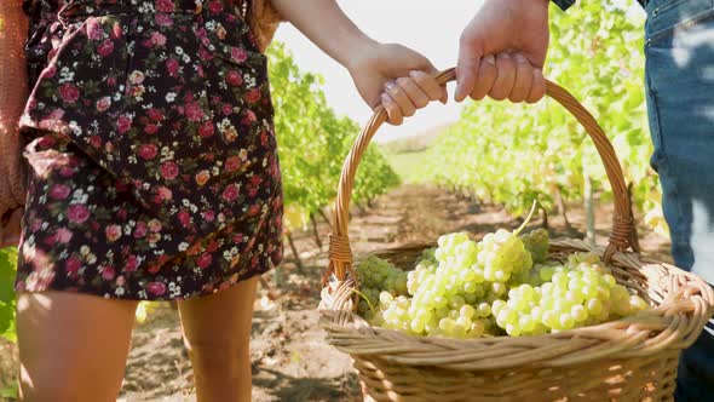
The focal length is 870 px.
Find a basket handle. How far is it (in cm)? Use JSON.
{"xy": [449, 75], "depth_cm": 90.9}
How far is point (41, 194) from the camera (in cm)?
84.4
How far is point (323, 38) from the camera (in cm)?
97.2
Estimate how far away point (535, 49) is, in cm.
95.9
